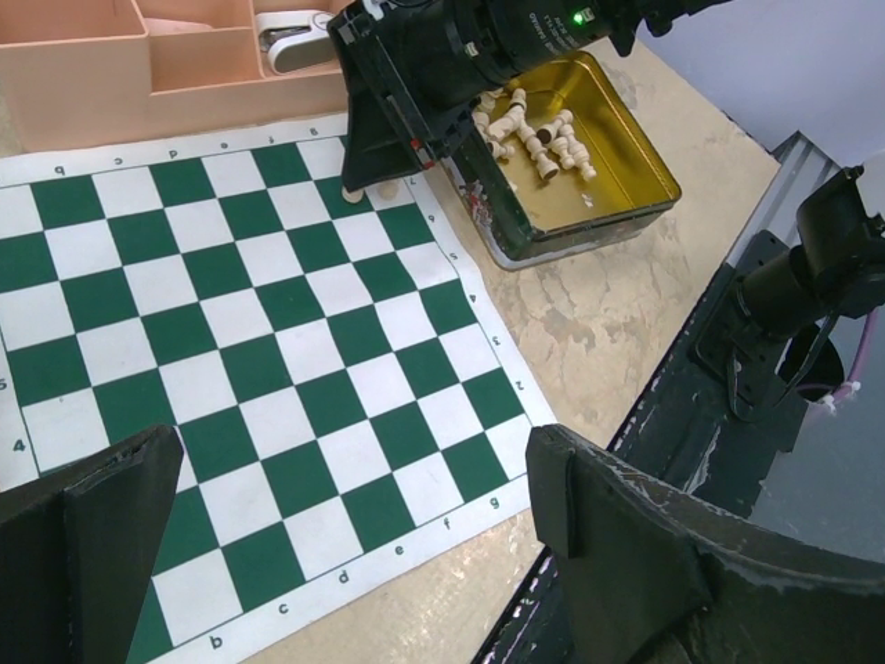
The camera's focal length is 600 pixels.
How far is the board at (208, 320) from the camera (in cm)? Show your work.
Actual size ≈ 33.4 cm
Opposite edges: (117, 145), (353, 598)
Apparent size = √((353 − 117)² + (598 − 145)²) = 511 px
Distance from the camera = focal length × actual size ÷ apparent size = 600 × 33.4 ÷ 511 = 39.2 cm
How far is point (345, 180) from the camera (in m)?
0.42
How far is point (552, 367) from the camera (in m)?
0.45
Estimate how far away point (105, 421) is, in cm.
33.3
